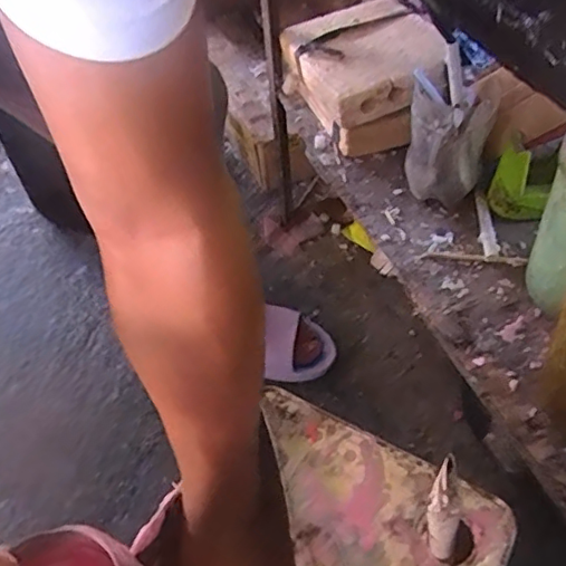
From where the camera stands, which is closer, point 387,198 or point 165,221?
point 165,221

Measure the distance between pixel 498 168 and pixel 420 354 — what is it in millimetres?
354

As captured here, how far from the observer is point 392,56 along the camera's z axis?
790 mm

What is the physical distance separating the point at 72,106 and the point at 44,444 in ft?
2.412

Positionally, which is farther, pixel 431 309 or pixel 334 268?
pixel 334 268

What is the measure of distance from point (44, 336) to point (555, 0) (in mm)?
950

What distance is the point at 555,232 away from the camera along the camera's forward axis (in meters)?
0.581

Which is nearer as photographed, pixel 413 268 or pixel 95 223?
pixel 95 223

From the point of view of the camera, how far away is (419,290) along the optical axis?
2.250 feet

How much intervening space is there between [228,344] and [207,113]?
138 mm

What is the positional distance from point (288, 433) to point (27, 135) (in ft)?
2.900

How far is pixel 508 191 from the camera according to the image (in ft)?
2.381

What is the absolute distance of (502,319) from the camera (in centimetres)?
65.1

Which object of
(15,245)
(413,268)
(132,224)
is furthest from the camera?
(15,245)

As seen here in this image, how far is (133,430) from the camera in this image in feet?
3.064

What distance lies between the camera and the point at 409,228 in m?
0.749

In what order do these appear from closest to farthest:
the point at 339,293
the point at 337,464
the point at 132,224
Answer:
the point at 132,224, the point at 337,464, the point at 339,293

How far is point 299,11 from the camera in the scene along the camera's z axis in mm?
1513

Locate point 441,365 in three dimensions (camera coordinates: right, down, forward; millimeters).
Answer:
(245, 127, 951)

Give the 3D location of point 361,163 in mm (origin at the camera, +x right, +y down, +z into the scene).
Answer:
(106, -162, 831)

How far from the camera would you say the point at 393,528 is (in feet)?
1.542

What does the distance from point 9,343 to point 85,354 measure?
125 mm

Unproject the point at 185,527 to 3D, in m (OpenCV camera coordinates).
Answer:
(-0.071, 0.182, 0.489)
